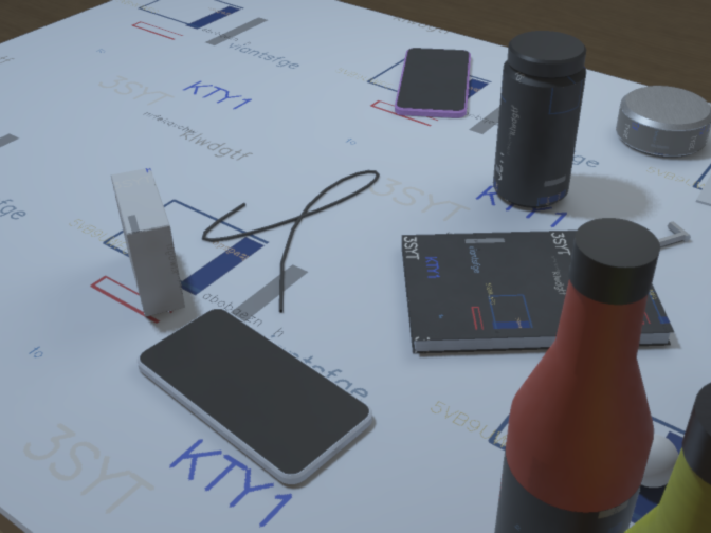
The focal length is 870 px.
Of the jar located at (539, 117) and the phone located at (434, 83), the one with the larger depth is the phone.
In the depth comparison of the can located at (664, 121) and the spot at (330, 397), the closer one is the spot at (330, 397).
In camera coordinates, the spot at (463, 70) has a depth of 93.2 cm.
Of the spot at (283, 305) and the spot at (606, 272), the one nearer the lens is the spot at (606, 272).
From the lens, the spot at (679, 517) is about 26.0 cm away.
distance from the jar located at (539, 117) to the phone located at (434, 83) is roughly 25.0 cm
